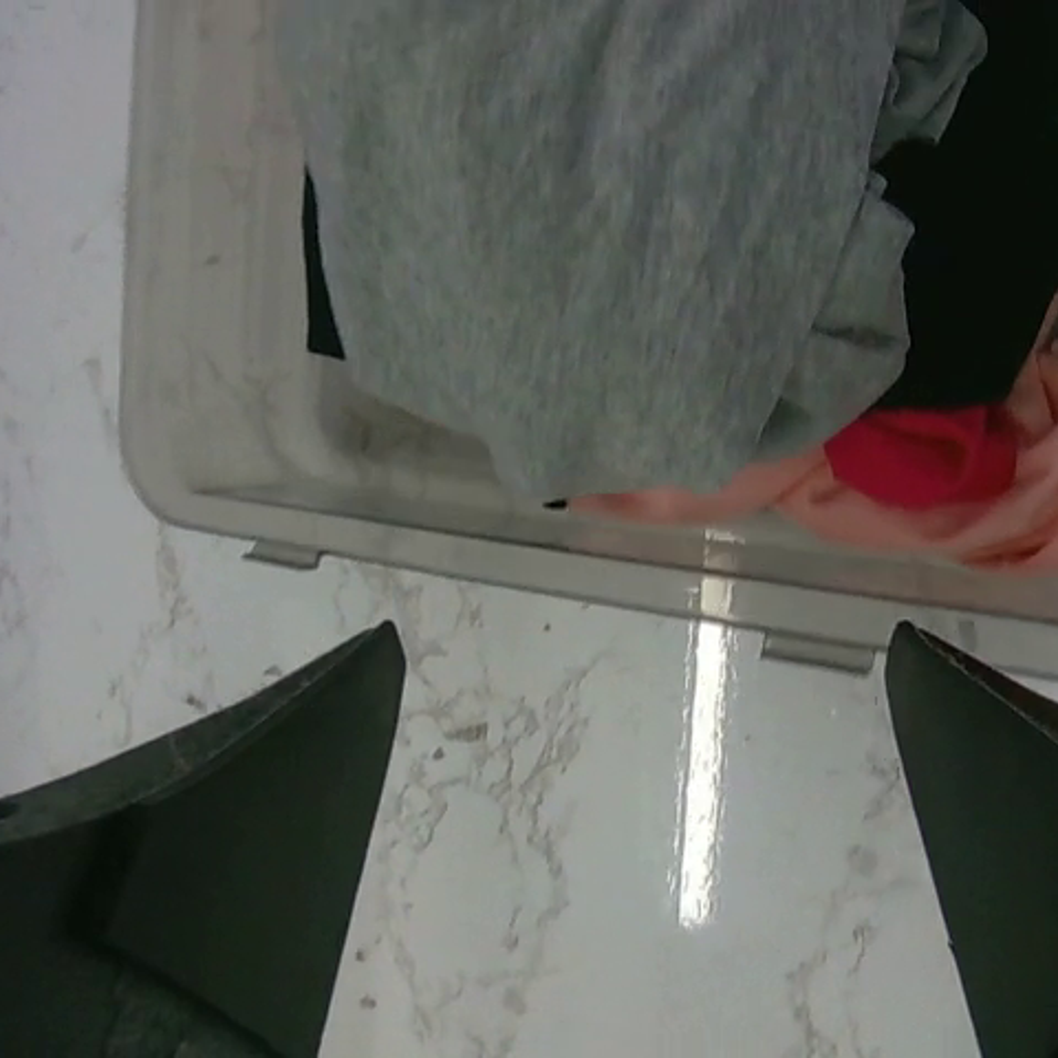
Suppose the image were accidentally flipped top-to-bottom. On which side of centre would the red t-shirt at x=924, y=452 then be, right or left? Right.
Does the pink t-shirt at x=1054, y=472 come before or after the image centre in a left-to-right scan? After.
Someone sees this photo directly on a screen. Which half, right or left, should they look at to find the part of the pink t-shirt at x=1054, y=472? Right.
